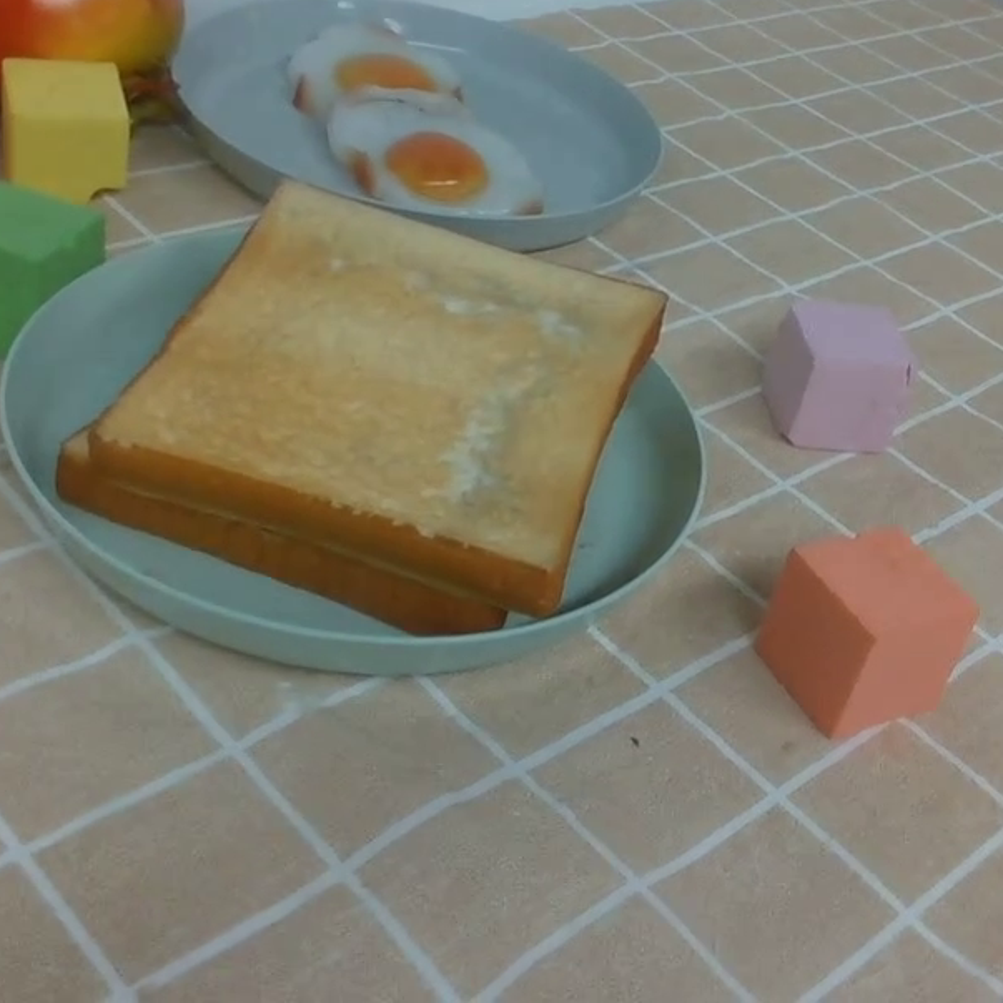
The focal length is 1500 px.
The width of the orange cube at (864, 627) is 5 cm.
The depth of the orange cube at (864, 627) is 35 cm.
